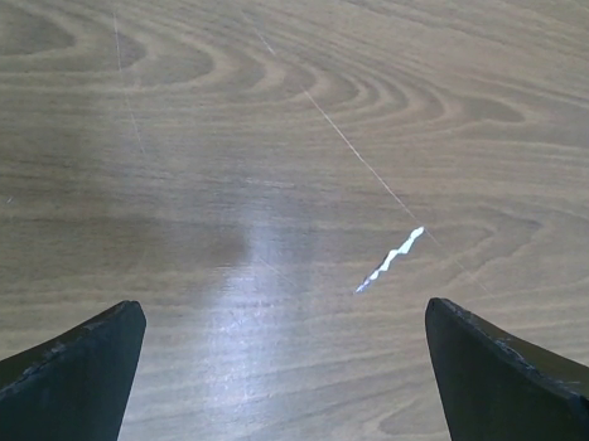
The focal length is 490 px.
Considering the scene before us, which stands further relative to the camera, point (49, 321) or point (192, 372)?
point (192, 372)

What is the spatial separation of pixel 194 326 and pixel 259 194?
0.198 feet

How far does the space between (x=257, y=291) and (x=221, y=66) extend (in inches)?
3.63

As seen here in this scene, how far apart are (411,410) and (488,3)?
0.696 ft

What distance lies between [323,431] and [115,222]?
0.137 m

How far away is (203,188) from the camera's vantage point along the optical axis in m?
0.194

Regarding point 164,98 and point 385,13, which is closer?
point 164,98

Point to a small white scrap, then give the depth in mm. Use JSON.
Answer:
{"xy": [408, 245], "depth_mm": 243}

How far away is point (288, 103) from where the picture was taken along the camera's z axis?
20.8cm

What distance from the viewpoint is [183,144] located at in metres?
0.189

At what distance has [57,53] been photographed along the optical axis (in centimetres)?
16.8

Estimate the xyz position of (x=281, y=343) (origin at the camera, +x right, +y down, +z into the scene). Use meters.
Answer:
(-0.006, 0.054, 0.215)

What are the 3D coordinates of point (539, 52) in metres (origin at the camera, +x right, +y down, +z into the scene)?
(0.133, -0.092, 0.273)

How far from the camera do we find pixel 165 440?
194 millimetres

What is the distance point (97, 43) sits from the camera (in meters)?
0.173

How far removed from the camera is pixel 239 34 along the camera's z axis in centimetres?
19.6

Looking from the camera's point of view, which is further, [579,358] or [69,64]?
[579,358]

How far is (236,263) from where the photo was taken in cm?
20.3
